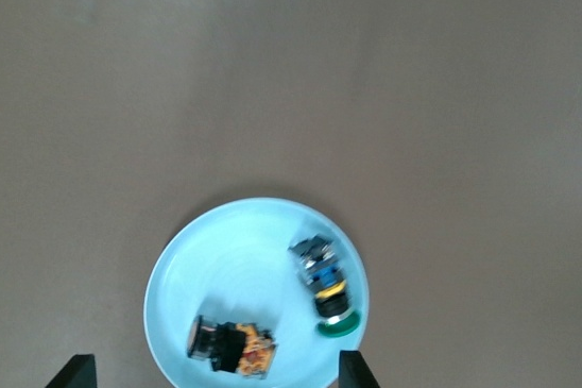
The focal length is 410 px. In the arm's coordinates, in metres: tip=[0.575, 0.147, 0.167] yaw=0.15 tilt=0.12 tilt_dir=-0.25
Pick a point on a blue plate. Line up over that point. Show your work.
Blue plate: pixel (226, 270)
Where the gripper would land: (208, 253)
Gap right in the picture ~ 0.014 m
Gap up in the picture ~ -0.015 m
Picture right, in the arm's axes = (cos(yaw), sin(yaw)) = (cos(0.15), sin(0.15)) = (0.989, 0.149)
Picture up, in the arm's axes = (-sin(yaw), cos(yaw)) = (-0.149, 0.989)
Move = gap right * picture right + gap up * picture up = 0.014 * (0.989, 0.149) + (-0.015) * (-0.149, 0.989) = (0.016, -0.013) m
New position = tip + move = (0.575, 0.147) + (0.016, -0.013) = (0.591, 0.134) m
Distance to move = sqrt(0.016**2 + (-0.013)**2) = 0.021 m
Lined up before moving (within 0.02 m)? 0.021 >= 0.02, so no
